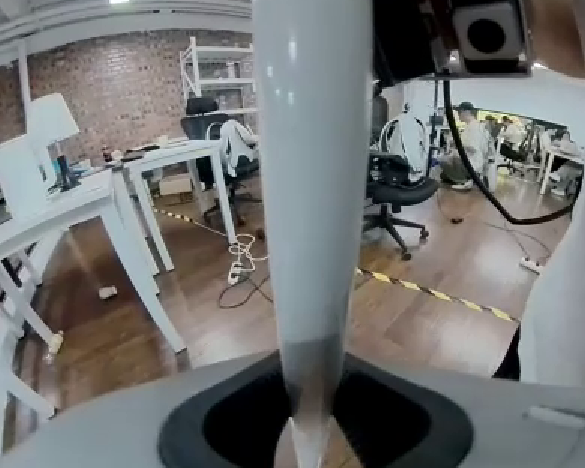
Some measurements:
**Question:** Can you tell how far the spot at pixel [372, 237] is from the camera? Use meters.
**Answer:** 1.72m

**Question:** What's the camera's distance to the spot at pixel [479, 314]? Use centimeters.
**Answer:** 95cm

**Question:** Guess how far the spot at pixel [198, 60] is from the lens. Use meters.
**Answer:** 2.82m

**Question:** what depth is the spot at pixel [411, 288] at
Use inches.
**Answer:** 47in

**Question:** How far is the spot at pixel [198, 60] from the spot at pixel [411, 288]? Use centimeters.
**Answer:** 394cm

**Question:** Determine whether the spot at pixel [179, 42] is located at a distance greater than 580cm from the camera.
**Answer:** nope

